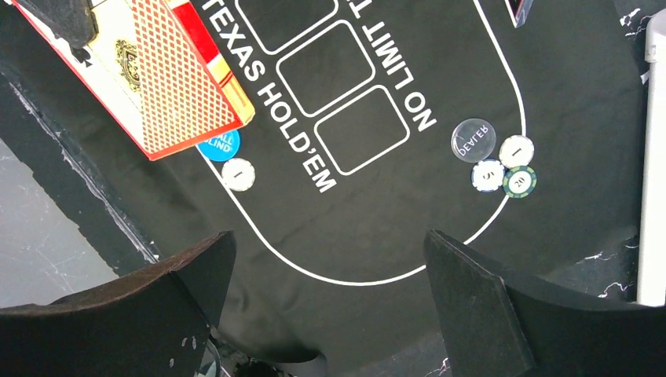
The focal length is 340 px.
Quick one: is the white chip near [488, 169] under 2.7 inches wide? Return a boolean.
Answer: True
Report the depth value at the blue button. Tell me briefly.
Answer: It's about 15.4 inches away.
need distance the blue button near [221, 148] to the white chip near [488, 169]
Tell me briefly.
Answer: Around 12.3 inches, point to point.
Quick one: depth of the white chip near [488, 169]? Tell me briefly.
Answer: It's about 15.7 inches away.
